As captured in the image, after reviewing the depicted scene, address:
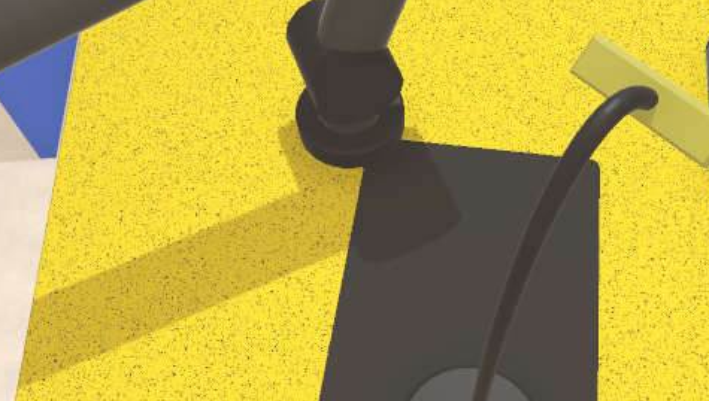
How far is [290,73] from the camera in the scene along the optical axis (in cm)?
100.7

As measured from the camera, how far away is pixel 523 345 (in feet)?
2.68

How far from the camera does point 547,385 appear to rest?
2.612 ft

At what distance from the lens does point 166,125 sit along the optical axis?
0.98m

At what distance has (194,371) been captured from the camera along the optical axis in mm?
829

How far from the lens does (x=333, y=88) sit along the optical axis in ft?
2.65

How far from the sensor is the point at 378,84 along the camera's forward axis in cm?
82.7

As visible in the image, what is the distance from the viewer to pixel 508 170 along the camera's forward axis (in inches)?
36.05
